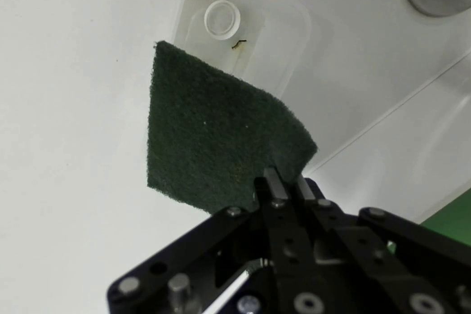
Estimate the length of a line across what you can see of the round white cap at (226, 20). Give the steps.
True size ≈ 3.4 cm
Edge pixels: (204, 20), (240, 20)
Size in pixels = 240 - 204 = 36 px
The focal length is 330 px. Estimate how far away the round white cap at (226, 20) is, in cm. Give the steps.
Distance = focal length · true size / size in pixels = 330 · 3.4 / 36 = 31.2 cm
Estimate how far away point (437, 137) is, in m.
0.45
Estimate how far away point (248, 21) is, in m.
0.32
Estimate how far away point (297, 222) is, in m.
0.12
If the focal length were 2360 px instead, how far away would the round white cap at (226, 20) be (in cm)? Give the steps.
Distance = focal length · true size / size in pixels = 2360 · 3.4 / 36 = 222.9 cm
